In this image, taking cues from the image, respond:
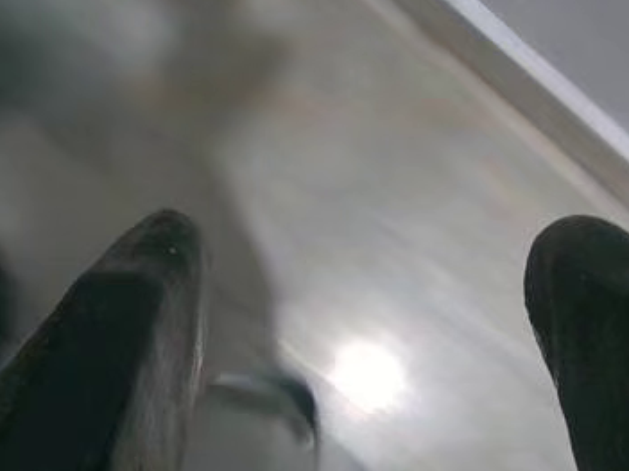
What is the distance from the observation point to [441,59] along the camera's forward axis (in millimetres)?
628

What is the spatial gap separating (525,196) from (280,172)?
215mm

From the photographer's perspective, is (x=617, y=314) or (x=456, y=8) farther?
(x=456, y=8)

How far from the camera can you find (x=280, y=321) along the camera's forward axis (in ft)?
2.076

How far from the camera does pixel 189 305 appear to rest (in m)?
0.084

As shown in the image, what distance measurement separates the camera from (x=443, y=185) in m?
0.631

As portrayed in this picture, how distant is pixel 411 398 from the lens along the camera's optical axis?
2.085ft

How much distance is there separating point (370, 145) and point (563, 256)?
1.796ft

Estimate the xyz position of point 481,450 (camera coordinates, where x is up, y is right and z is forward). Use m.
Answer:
(-0.186, 0.144, 0.636)

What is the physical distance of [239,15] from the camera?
0.626m

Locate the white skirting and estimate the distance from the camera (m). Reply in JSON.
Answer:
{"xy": [488, 18], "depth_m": 0.539}

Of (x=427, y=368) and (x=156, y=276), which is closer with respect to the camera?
(x=156, y=276)

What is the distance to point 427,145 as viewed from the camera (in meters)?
0.630

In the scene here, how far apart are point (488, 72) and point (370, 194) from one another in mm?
144

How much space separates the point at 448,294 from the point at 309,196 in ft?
0.490

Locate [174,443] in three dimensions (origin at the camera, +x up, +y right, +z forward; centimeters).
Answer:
(-2.2, -1.5, 7.9)

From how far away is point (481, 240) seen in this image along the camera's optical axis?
24.91 inches
